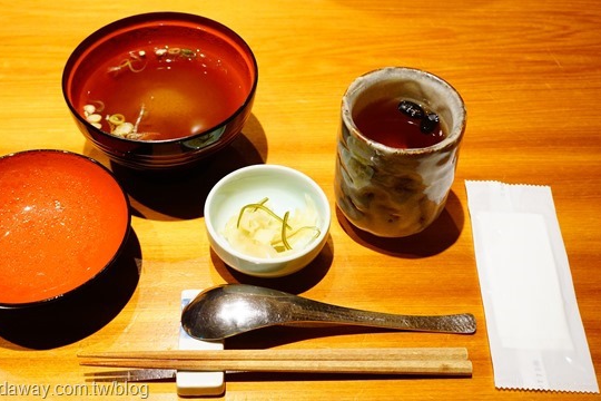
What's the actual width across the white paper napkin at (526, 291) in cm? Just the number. 5.5
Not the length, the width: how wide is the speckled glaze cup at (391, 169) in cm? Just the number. 7.1
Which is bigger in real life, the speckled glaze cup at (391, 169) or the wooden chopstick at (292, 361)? wooden chopstick
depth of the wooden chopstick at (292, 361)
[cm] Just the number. 50.2
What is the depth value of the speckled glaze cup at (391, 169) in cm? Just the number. 50.9
